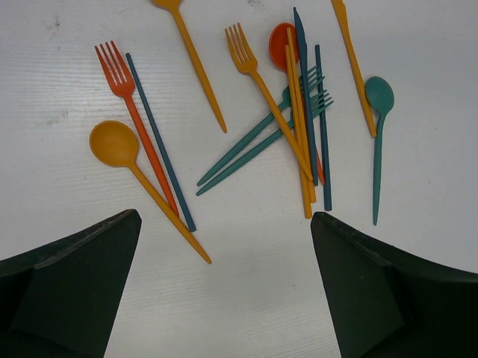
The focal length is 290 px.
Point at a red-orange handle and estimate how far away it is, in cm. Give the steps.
Position in the image: (148, 145)
Edges: (128, 97), (176, 214)
Apparent span = √((176 − 128)² + (214 − 97)²) = 126 px
Physical span ≈ 12.3 cm
Distance from the camera = focal length × physical span / apparent span = 290 × 12.3 / 126 = 28.3 cm
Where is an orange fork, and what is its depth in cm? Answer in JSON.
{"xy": [118, 76], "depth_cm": 27.6}
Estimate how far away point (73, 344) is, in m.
0.091
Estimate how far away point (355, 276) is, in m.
0.096
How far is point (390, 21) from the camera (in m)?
0.340
